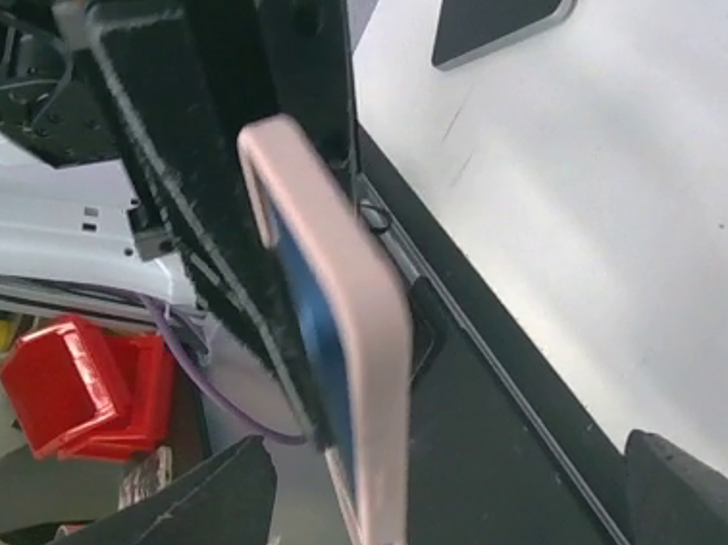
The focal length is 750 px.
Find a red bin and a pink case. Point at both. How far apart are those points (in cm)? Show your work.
Red bin: pixel (79, 389), depth ≈ 81.6 cm
Pink case: pixel (380, 418), depth ≈ 15.1 cm
Gap across the image ≈ 39.7 cm
Depth gap = 81.6 - 15.1 = 66.5 cm
Straight-line distance = sqrt(gap across the image^2 + depth gap^2) = sqrt(39.7^2 + 66.5^2) = 77.4 cm
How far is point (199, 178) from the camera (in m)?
0.19
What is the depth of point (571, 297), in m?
0.43
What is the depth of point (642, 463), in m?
0.14
